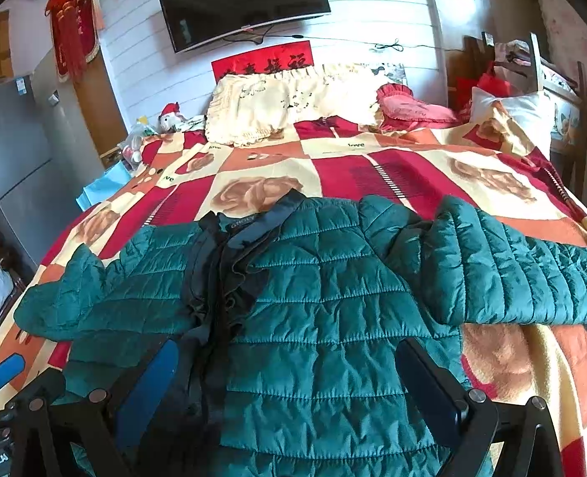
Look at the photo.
Q1. In this picture, how far from the camera is the surface at (323,67)? (Unit: centimetres) Round it. Leave out the unit.
A1. 103

Q2. How far away does the surface at (360,297) sit from the point where this was shot? (Unit: centimetres) Round it. Leave out the unit.
A2. 24

Q3. Going by depth from the camera, is the surface at (410,312) the nearer one relative to the surface at (273,408)? Reply YES or NO.
A3. NO

Q4. Need to know the nearer one: the surface at (186,402) or the surface at (62,263).
A4. surface at (186,402)

Q5. What's the z-distance of the surface at (128,349) from the camera? (Unit: centimetres) Round it. Leave out the unit.
A5. 22

Q6. How long would a straight line from the surface at (323,67) to the surface at (360,297) be? (Unit: centimetres) Round it. Leave out the unit.
A6. 119

